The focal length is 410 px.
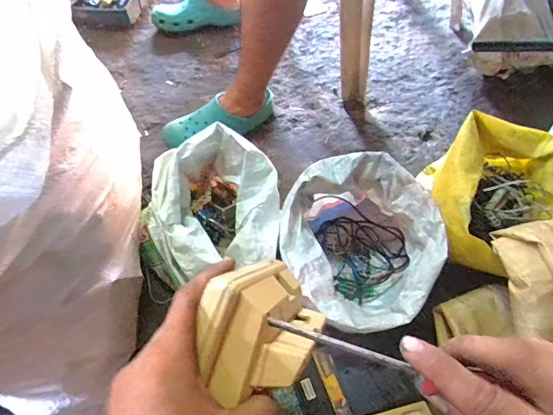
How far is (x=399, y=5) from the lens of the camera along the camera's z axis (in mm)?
1344

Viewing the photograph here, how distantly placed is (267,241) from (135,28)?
942 millimetres

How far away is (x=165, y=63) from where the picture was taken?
1213 mm

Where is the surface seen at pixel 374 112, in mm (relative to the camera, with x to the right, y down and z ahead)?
(258, -251, 1085)

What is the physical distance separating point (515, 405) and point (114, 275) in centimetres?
63.8

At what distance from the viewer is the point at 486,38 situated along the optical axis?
106.2 centimetres

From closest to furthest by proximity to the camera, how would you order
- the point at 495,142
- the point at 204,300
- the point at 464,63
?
the point at 204,300 < the point at 495,142 < the point at 464,63

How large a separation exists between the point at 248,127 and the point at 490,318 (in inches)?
25.52

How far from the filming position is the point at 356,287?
2.642 ft

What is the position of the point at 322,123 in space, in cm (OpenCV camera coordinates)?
(11.9, -21.9, 106.9)

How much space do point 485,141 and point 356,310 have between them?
443 millimetres

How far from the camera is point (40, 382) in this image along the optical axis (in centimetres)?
64.0

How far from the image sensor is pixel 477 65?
1.152 m

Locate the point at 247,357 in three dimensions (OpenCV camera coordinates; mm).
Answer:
(-17, 87, 239)

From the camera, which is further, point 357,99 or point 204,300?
point 357,99

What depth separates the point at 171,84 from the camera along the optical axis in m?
1.172

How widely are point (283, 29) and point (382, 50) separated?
53.4 cm

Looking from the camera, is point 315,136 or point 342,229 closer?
point 342,229

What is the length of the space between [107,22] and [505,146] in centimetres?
116.9

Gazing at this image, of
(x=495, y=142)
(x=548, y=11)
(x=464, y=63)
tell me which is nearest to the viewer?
(x=495, y=142)

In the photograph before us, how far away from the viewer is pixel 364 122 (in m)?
1.065

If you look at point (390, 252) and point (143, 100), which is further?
point (143, 100)

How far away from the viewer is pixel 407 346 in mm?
220
